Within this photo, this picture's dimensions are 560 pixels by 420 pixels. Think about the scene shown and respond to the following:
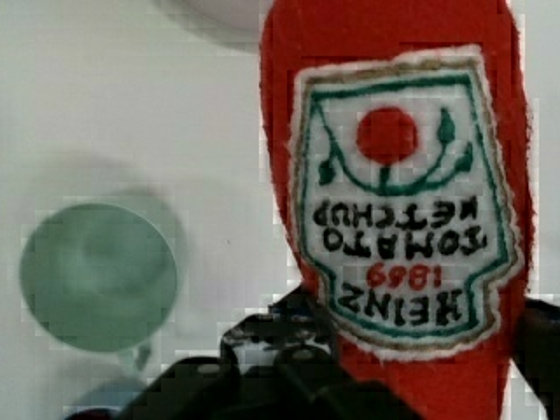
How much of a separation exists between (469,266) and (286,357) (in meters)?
0.056

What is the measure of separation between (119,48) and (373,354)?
0.434 meters

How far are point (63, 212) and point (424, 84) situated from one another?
17.02 inches

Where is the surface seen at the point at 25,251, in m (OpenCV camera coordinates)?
(-0.226, 0.036, 0.491)

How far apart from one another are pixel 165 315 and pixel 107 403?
89 millimetres

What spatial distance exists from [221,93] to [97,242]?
6.80 inches

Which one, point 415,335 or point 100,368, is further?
point 100,368

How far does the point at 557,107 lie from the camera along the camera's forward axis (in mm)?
462

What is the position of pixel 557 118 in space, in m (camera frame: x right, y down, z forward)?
(0.241, -0.080, 0.460)

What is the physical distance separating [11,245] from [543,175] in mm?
471

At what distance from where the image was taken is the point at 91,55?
1.632ft

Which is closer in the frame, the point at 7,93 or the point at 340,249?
the point at 340,249

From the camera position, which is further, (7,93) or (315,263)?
(7,93)

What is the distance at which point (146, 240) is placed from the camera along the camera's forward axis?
0.487m

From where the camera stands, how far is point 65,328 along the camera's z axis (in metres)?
0.486

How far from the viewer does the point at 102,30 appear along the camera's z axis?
0.497 meters

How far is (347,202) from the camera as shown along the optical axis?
13.4cm

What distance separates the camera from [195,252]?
19.04 inches

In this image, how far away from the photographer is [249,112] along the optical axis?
0.484 m

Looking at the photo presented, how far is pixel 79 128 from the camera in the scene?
0.496 metres

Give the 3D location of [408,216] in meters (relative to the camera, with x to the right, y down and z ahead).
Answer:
(0.032, 0.002, 0.132)
